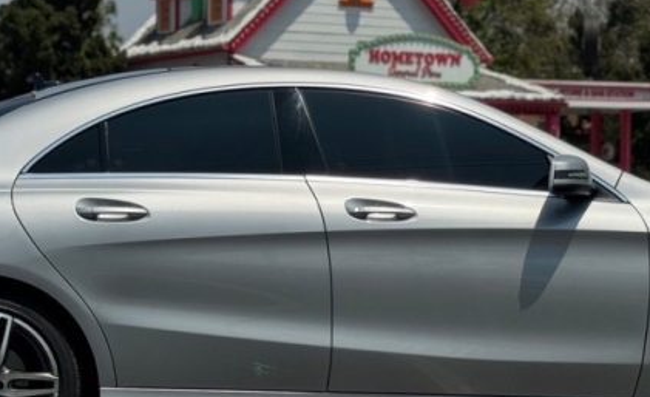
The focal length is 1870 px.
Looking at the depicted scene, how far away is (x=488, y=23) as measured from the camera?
73662 mm

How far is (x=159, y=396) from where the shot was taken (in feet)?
22.3

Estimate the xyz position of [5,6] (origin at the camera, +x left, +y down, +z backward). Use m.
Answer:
(6.97, -4.17, -40.96)

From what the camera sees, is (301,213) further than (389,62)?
No

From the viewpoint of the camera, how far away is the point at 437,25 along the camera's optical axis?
44.8m

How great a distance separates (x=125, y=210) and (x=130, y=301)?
330 millimetres

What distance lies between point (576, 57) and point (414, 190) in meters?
58.8

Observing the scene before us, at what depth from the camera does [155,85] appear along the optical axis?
7113 mm

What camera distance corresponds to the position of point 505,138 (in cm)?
709

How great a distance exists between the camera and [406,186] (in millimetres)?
6944

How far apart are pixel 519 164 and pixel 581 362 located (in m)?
0.78

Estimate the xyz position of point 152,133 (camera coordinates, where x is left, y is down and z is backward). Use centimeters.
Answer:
(65, -24, -701)

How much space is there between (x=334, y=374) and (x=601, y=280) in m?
1.06

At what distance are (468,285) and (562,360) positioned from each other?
0.46 meters

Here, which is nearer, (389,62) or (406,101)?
(406,101)

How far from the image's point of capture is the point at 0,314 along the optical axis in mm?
6678

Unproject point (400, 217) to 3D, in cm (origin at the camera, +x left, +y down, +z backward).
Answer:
(-28, 7, -686)

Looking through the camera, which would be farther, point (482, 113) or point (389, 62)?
point (389, 62)

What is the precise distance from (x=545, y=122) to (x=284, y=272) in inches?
1569

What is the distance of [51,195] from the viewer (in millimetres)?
6799

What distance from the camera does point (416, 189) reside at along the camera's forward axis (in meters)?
6.94
